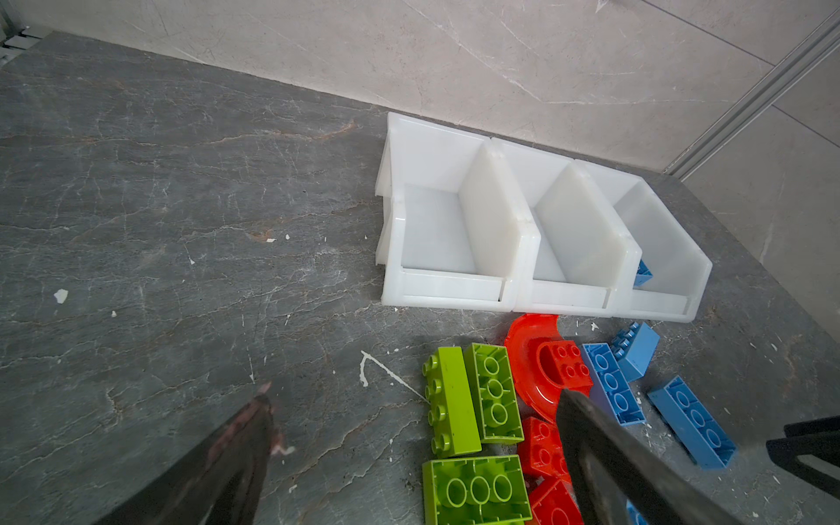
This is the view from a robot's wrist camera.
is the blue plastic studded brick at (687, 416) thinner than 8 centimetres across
Yes.
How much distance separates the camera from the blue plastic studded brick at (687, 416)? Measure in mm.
272 millimetres.
